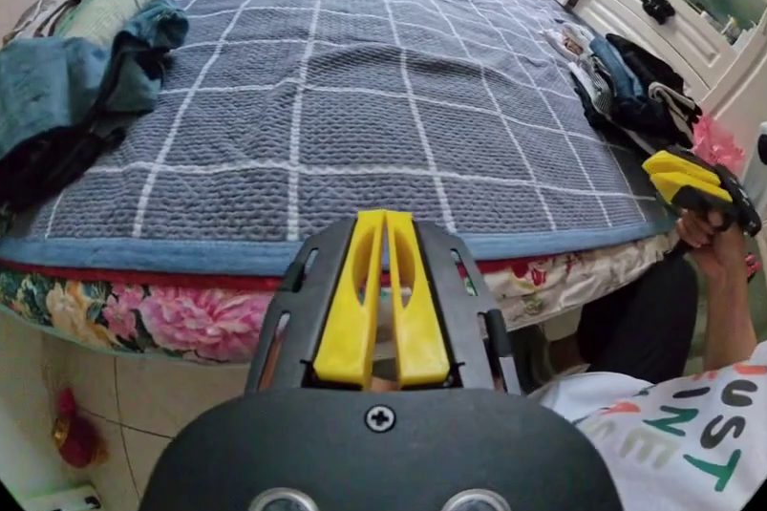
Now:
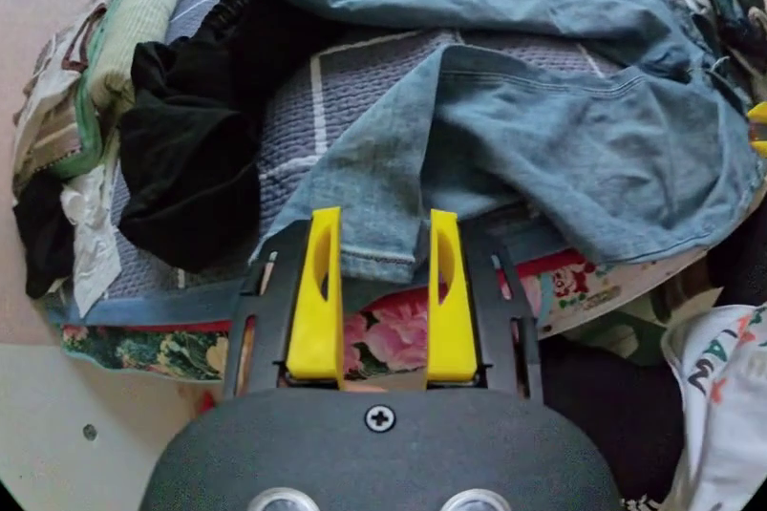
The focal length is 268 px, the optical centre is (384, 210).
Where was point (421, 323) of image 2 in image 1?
[179, 305]
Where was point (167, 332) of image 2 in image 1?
[29, 273]
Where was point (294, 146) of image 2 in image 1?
[145, 154]
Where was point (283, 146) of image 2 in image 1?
[139, 152]
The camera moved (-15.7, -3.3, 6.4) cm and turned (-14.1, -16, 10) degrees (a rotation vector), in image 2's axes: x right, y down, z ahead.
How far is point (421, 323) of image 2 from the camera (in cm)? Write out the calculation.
Same point in image 1: (179, 305)
Lens distortion: too large to triangulate
Depth by eye ≈ 21.9 cm
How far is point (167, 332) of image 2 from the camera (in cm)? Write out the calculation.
Same point in image 1: (29, 273)
Lens distortion: too large to triangulate
Depth by eye ≈ 23.7 cm
